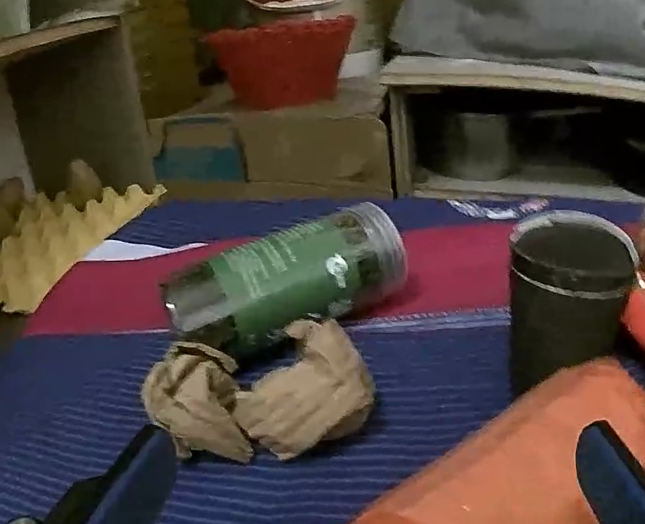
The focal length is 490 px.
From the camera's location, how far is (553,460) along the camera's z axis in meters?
0.147

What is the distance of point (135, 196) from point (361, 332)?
0.521 metres

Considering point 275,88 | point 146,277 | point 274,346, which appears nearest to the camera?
point 274,346

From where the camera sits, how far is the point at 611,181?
763 millimetres

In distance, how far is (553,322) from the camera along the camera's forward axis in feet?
0.578

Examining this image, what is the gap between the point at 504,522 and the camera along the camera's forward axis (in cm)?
13.9

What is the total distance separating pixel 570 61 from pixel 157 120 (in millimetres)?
654

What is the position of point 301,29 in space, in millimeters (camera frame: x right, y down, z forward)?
(-35, -329, 640)

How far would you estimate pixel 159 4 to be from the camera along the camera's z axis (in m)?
0.726

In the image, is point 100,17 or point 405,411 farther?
point 100,17

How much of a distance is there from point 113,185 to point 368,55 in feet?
1.671

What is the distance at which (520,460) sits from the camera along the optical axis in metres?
0.152

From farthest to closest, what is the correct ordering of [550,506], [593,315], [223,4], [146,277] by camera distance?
1. [223,4]
2. [146,277]
3. [593,315]
4. [550,506]

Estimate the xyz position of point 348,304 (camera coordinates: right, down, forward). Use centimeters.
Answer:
(1.4, 2.3, 26.4)

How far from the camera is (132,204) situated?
0.656 m

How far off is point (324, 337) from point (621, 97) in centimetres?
63.9

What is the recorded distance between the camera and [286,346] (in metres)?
0.265

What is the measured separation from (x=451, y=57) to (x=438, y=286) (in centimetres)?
67.0

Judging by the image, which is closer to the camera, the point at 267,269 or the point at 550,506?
the point at 550,506

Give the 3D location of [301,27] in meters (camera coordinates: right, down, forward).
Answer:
(-0.035, -0.332, 0.640)

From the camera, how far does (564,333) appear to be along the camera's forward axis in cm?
17.5

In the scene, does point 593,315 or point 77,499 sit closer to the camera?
point 77,499

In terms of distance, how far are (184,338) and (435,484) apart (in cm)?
13.1
